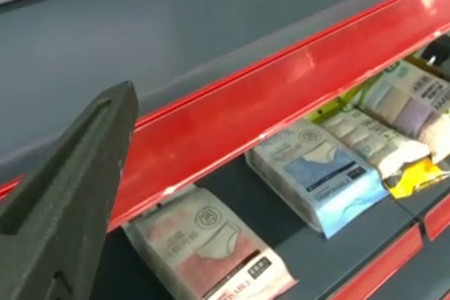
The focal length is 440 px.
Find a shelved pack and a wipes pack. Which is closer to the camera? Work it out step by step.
Shelved pack: pixel (219, 269), depth ~ 55.1 cm
Wipes pack: pixel (319, 175), depth ~ 65.4 cm
Depths: 55.1 < 65.4
Answer: shelved pack
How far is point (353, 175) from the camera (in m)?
0.65
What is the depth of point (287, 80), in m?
0.24
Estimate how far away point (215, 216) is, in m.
0.61
